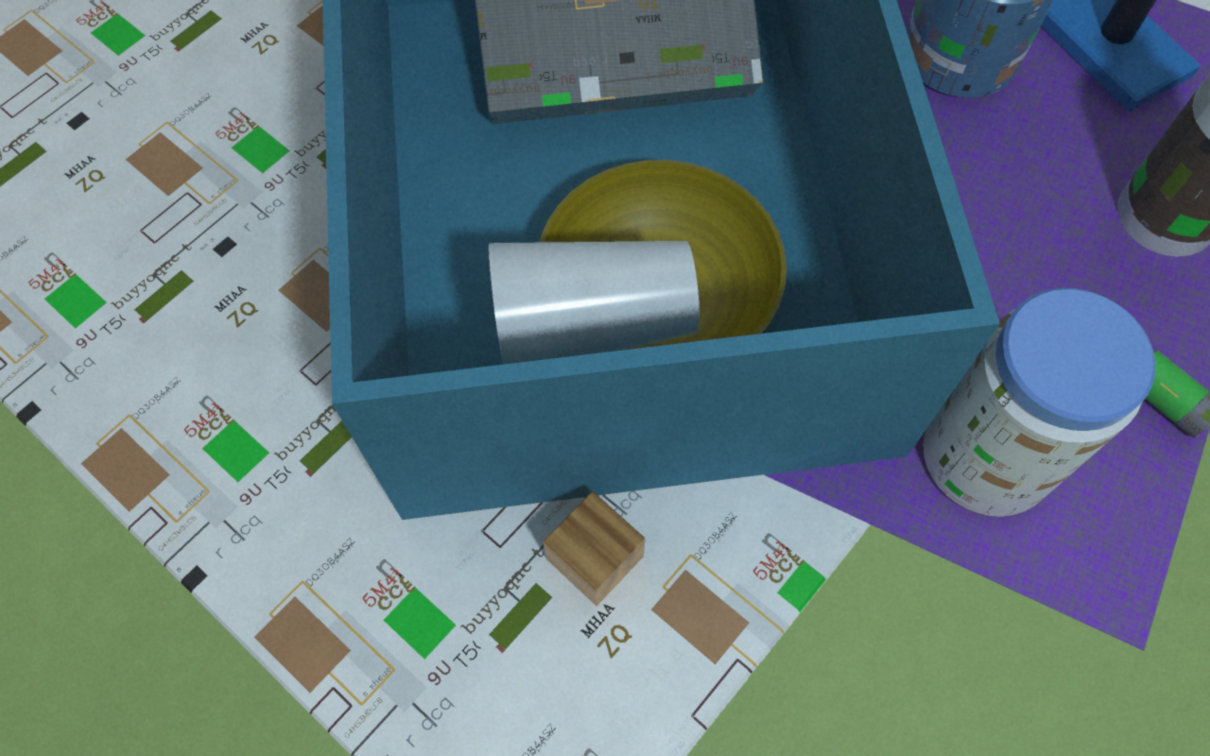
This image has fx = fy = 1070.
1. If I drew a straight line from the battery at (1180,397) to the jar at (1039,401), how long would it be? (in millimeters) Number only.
185
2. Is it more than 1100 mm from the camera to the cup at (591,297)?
no
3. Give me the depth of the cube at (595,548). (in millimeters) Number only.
577
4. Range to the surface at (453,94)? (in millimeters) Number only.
751
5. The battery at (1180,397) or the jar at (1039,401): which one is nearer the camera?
jar
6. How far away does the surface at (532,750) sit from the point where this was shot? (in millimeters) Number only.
571
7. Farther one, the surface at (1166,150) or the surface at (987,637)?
surface at (987,637)
